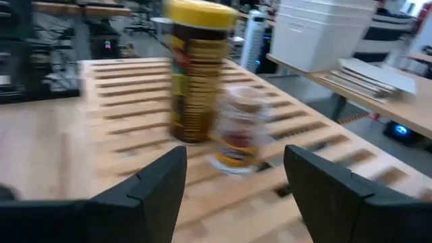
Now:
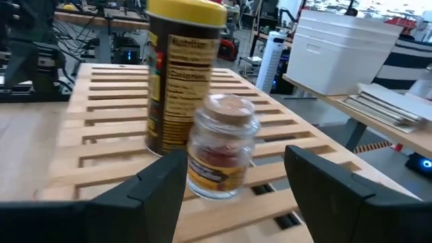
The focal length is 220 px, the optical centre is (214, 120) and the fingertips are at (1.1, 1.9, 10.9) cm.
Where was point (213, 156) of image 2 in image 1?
[236, 139]
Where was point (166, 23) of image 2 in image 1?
[189, 30]
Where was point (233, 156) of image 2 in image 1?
[251, 138]
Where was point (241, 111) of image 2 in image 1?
[256, 100]
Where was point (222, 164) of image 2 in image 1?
[242, 145]
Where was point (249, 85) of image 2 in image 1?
[244, 71]
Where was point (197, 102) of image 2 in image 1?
[214, 94]
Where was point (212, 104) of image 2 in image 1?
[234, 97]
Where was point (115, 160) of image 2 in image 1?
[147, 150]
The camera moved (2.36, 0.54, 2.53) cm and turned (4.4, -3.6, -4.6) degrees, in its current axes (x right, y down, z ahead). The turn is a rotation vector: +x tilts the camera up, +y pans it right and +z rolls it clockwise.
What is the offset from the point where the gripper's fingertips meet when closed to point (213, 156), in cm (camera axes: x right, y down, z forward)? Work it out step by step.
In image 1: (236, 139)
Lens distortion: small
Without the rotation = (236, 139) rotated by (-4.4, 3.6, 4.6) degrees = (248, 159)
Disparity in x = 248 - 213 = 35 px
Pixels from centre = 248 - 214 = 34 px
Depth = (focal length × move right - pixels from centre × move ahead) / disparity = (220 × 2.36 - 34 × 2.53) / 35 = (519.2 - 86.02) / 35 = 433.18 / 35 = 12.4 cm
Right of the camera = (x - centre x) × depth / focal length = (213 - 214) × 12.4 / 220 = -0.1 cm
Down from the camera = (y - centre y) × depth / focal length = (156 - 120) × 12.4 / 220 = 2.0 cm
From the fingertips = (right, down, depth) - fingertips = (-0.1, 2.0, 12.4) - (1.1, 1.9, 10.9) = (-1.2, 0.1, 1.5) cm
If I closed now, would that point be between the fingertips? maybe
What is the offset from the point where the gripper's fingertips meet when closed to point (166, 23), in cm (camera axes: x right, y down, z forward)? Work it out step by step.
In image 1: (189, 30)
Lens distortion: small
Without the rotation = (189, 30) rotated by (-4.4, 3.6, 4.6) degrees = (210, 48)
Disparity in x = 210 - 166 = 44 px
Pixels from centre = 210 - 214 = -4 px
Depth = (focal length × move right - pixels from centre × move ahead) / disparity = (220 × 2.36 - (-4) × 2.53) / 44 = (519.2 - (-10.12)) / 44 = 529.32 / 44 = 12.0 cm
Right of the camera = (x - centre x) × depth / focal length = (166 - 214) × 12.0 / 220 = -2.6 cm
Down from the camera = (y - centre y) × depth / focal length = (23 - 120) × 12.0 / 220 = -5.3 cm
From the fingertips = (right, down, depth) - fingertips = (-2.6, -5.3, 12.0) - (1.1, 1.9, 10.9) = (-3.7, -7.2, 1.1) cm
If I closed now, would that point be between the fingertips? no
